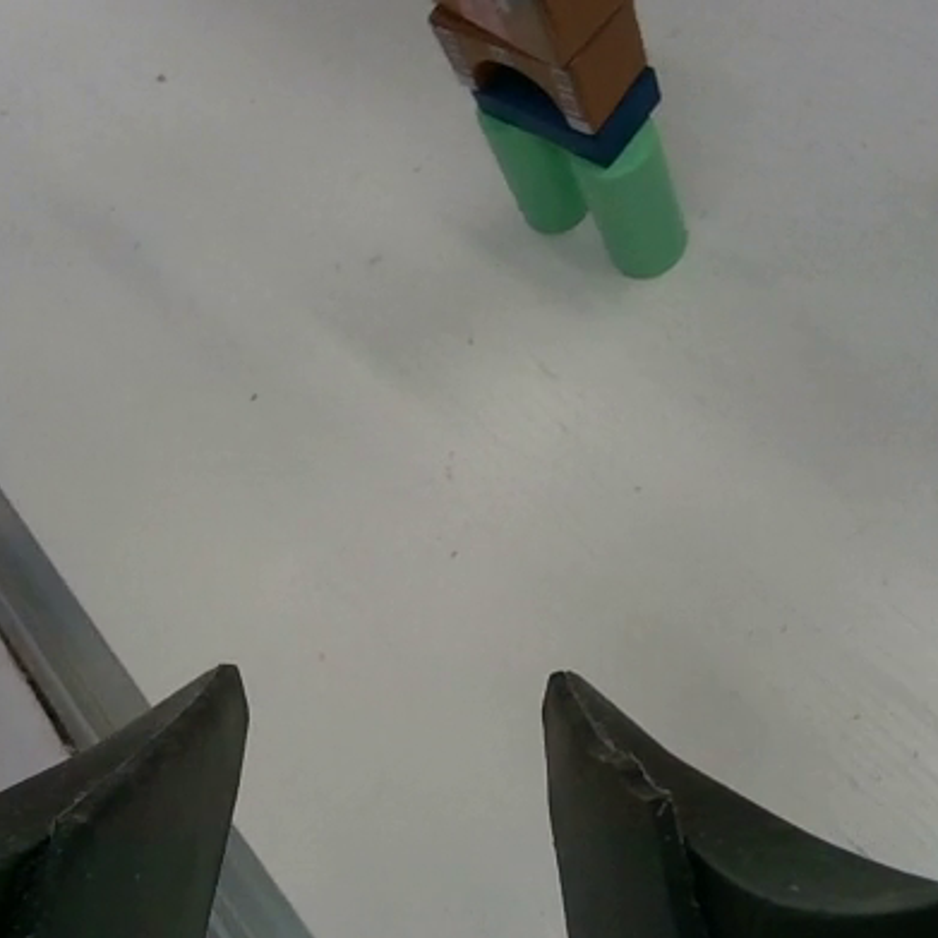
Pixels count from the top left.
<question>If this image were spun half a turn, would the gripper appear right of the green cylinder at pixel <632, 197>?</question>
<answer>yes</answer>
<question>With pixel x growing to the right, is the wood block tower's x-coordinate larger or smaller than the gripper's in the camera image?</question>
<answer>larger</answer>
